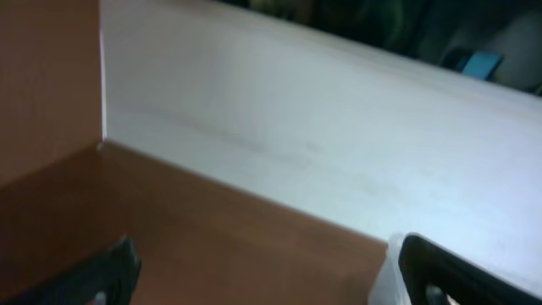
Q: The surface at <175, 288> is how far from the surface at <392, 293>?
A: about 33.3 cm
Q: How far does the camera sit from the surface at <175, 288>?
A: about 42.4 cm
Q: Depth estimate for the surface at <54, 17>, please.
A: about 51.1 cm
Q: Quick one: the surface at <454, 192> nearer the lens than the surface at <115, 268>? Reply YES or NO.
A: NO
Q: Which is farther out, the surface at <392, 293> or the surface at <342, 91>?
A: the surface at <342, 91>
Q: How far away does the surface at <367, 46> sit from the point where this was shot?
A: about 52.8 cm
